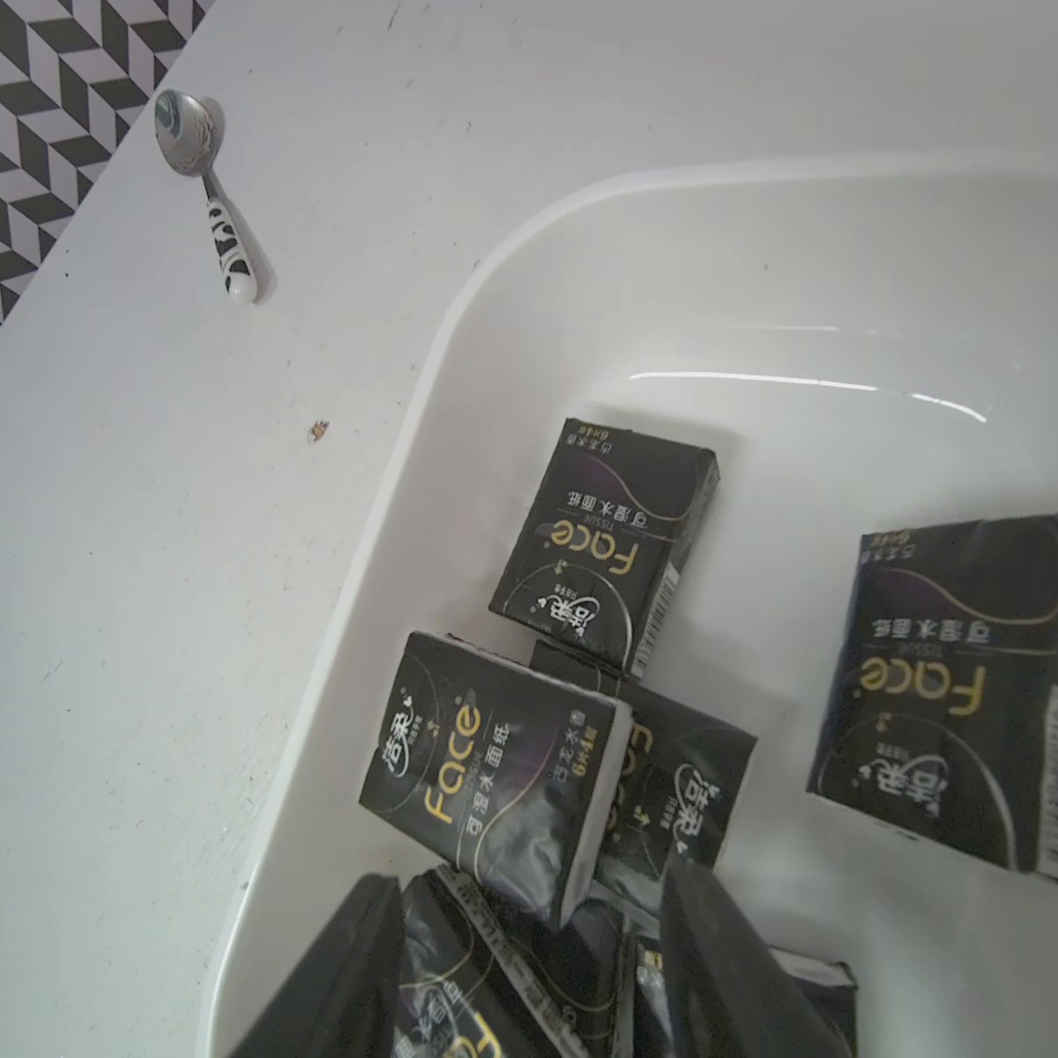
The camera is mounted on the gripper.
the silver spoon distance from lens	35.8 centimeters
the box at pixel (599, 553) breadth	4.6 centimeters
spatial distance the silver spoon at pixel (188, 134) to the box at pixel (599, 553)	36.8 centimeters
